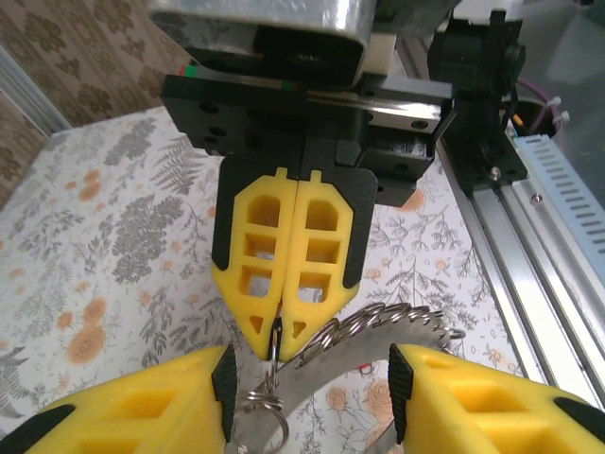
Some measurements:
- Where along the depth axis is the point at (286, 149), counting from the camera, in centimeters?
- The depth is 12.6 centimeters.
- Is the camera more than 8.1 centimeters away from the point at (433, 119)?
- yep
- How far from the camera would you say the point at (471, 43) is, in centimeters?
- Around 35.0 centimeters.
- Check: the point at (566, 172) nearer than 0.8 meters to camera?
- yep
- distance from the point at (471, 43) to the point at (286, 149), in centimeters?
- The distance is about 31.6 centimeters.
